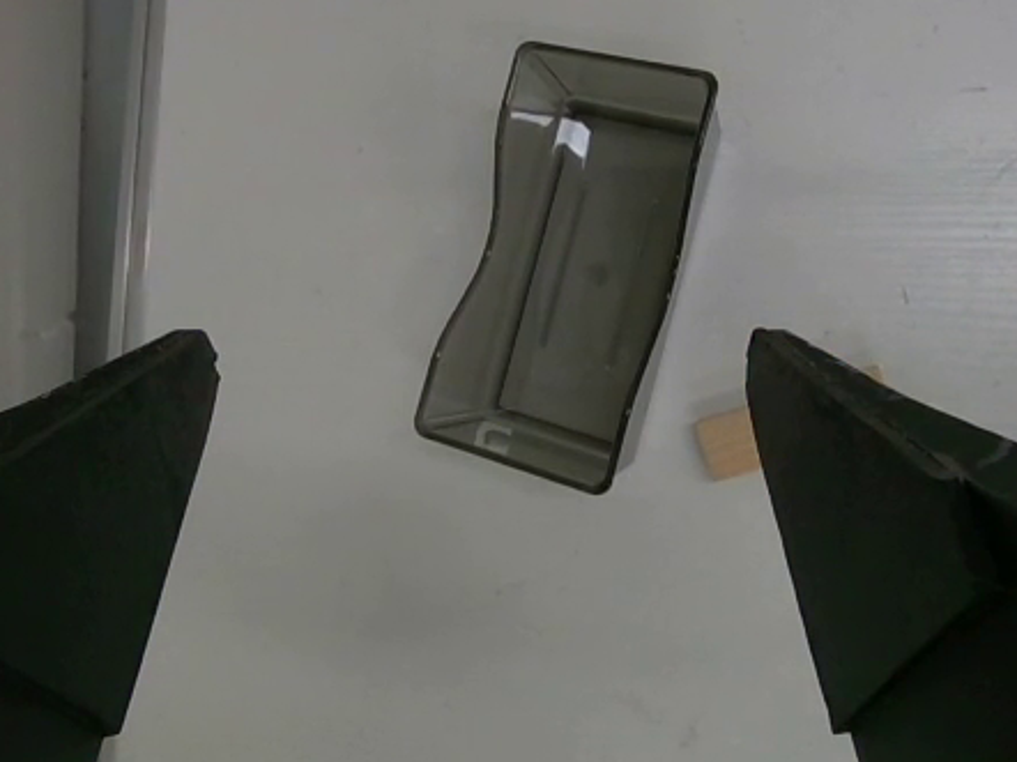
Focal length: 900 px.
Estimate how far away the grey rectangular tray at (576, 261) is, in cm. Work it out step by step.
Real size: about 17.6 cm
Opposite edges: (516, 467), (628, 61)
Apparent size = sqrt((628 - 516)^2 + (467 - 61)^2) = 421 px
Depth = focal length * real size / apparent size = 900 * 17.6 / 421 = 37.6 cm
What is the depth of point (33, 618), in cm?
9.6
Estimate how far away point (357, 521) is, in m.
0.42
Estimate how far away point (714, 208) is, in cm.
38.7
